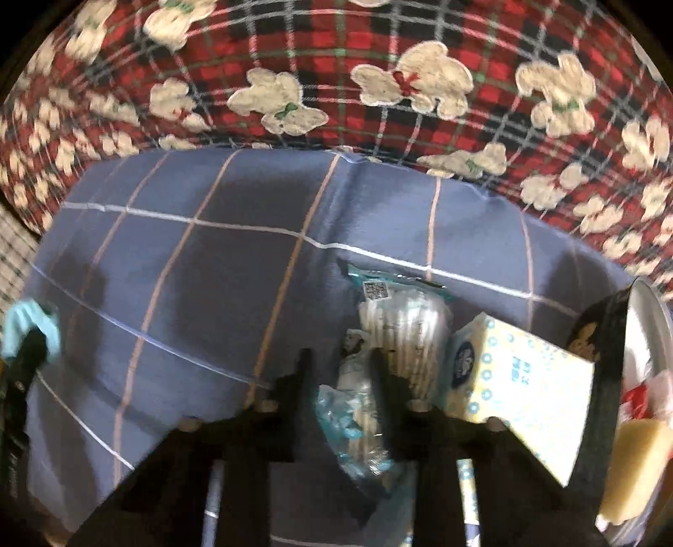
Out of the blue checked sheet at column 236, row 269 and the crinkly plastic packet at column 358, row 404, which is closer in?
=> The crinkly plastic packet.
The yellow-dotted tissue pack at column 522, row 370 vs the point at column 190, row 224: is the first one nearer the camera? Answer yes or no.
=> Yes.
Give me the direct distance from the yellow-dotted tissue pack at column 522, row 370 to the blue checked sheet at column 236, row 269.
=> 16.9 cm.
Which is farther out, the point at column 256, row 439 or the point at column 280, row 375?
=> The point at column 280, row 375.
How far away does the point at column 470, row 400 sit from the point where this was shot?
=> 8.6 cm.
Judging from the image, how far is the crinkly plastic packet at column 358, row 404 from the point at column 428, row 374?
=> 4.1 cm.
